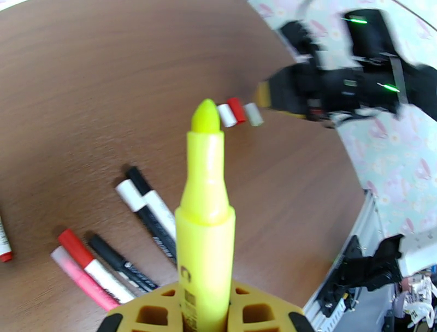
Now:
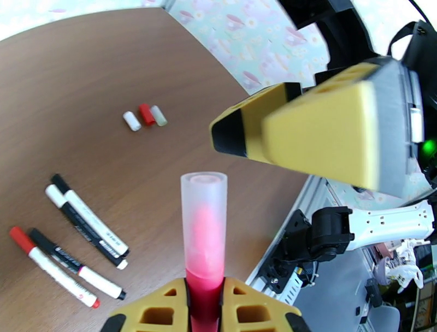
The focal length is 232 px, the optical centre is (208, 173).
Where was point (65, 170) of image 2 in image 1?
[144, 161]
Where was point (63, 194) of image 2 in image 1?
[142, 194]
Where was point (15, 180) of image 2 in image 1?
[70, 164]
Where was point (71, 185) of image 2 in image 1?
[152, 183]
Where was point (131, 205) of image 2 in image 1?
hidden
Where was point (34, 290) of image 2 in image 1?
[84, 309]
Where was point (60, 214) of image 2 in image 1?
[134, 218]
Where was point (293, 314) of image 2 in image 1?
on the gripper
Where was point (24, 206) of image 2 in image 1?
[82, 202]
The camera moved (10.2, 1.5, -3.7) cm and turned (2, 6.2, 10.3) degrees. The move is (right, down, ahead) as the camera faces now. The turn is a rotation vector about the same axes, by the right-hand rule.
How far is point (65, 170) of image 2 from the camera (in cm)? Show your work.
Match in image 1: (144, 161)
Lens distortion: too large to triangulate
Estimated depth ≈ 27.6 cm
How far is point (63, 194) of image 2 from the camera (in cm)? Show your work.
Match in image 1: (142, 194)
Lens distortion: too large to triangulate
Estimated depth ≈ 25.2 cm
